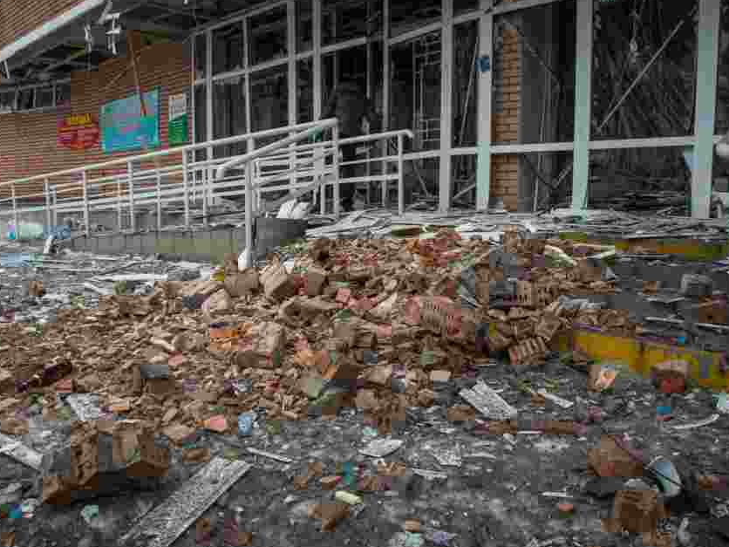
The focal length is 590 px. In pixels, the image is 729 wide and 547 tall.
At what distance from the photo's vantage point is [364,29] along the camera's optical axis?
9234 mm

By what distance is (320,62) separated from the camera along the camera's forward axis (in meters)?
9.30

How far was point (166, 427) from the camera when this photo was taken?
2.74 metres

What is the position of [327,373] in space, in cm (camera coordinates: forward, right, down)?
(298, -19, 51)

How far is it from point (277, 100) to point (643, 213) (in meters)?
6.53

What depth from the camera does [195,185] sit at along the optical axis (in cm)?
965

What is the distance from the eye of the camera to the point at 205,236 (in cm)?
720

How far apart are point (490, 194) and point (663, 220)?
2247 mm

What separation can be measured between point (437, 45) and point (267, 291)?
5.26m

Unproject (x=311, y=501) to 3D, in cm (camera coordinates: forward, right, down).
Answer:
(215, -19, 83)

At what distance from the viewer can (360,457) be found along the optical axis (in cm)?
243

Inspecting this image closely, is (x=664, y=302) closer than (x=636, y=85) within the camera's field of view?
Yes

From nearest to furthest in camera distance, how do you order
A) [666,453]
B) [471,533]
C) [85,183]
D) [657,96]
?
[471,533], [666,453], [657,96], [85,183]

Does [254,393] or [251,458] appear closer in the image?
[251,458]

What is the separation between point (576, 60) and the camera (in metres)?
6.84

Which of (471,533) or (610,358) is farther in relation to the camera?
(610,358)

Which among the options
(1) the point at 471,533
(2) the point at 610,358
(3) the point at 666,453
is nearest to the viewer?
(1) the point at 471,533

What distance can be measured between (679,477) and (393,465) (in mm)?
1015

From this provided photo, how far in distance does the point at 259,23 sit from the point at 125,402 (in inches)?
349

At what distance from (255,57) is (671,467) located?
33.1ft

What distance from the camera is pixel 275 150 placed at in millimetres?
6082

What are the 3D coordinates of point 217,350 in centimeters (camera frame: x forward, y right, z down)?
(371, -93, 48)

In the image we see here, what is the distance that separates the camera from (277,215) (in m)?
7.26
